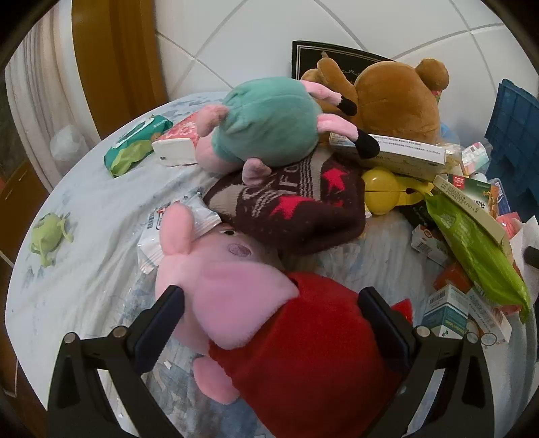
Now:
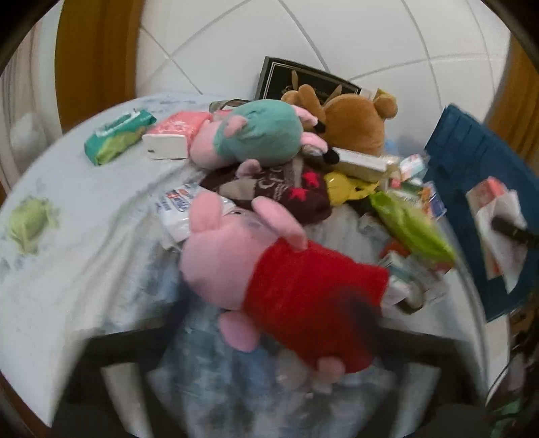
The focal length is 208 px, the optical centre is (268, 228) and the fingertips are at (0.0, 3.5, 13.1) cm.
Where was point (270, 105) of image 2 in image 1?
[259, 83]
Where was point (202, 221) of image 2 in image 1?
[170, 243]
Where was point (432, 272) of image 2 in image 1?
[497, 311]
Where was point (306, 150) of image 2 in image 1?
[333, 140]
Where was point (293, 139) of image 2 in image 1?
[301, 126]
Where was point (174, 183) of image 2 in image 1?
[181, 192]
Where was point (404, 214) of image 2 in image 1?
[466, 230]
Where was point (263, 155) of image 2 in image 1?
[263, 152]
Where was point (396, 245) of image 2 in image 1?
[456, 273]
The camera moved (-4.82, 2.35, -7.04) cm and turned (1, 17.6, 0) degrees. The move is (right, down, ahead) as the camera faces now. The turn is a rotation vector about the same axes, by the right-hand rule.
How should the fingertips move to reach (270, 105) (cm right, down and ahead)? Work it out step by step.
Same point in image 1: (259, 83)
Lens distortion: large, but it has little effect on this depth
Corrected for the turn = (259, 83) rotated by (-1, -17.6, 0) degrees = (193, 79)
Shift in x = 193 - 270 = -77 px
Pixels from centre = 193 - 268 = -75 px
Depth = (focal length * move right - pixels from centre * move ahead) / shift = (208 * (-4.82) - (-75) * (-7.04)) / (-77) = (-1002.56 - 528) / (-77) = -1530.56 / (-77) = 19.9 cm
Right of the camera: about 0.2 cm
Down from the camera: about -13.4 cm
From the fingertips = (right, down, depth) - fingertips = (0.2, -13.4, 19.9) - (0.0, 3.5, 13.1) = (0.2, -16.9, 6.8) cm
Between the fingers? no
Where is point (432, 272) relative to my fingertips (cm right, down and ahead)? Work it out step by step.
Same point in image 1: (497, 311)
Lens distortion: too large to triangulate
Depth: about 23.3 cm
Right of the camera: about 24.5 cm
Down from the camera: about 6.6 cm
From the fingertips = (right, down, depth) - fingertips = (24.5, 6.6, 23.3) - (0.0, 3.5, 13.1) = (24.5, 3.1, 10.2) cm
Between the fingers? no
